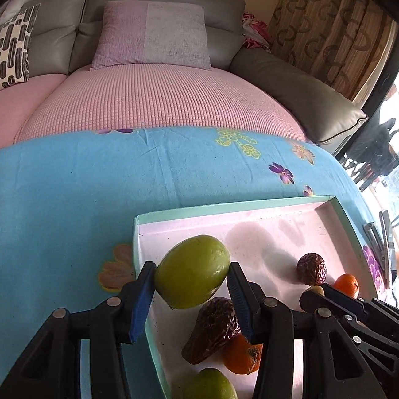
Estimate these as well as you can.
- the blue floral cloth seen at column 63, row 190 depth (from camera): 16.4 cm.
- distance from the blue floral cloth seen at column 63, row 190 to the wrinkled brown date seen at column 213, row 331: 19.5 cm.
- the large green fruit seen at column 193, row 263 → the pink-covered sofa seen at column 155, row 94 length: 35.4 cm.
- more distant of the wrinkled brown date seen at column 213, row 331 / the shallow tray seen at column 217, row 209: The shallow tray.
